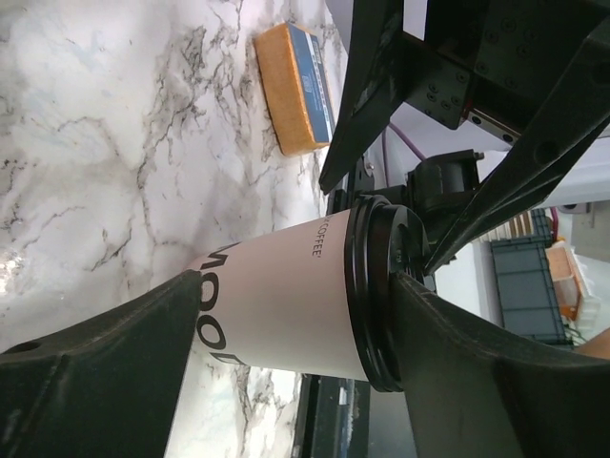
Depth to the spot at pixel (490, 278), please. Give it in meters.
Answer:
The camera is 2.33 m from the spot at pixel (490, 278).
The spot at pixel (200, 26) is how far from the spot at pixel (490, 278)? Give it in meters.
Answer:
2.45 m
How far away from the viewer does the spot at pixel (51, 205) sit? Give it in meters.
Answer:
Roughly 0.15 m from the viewpoint.
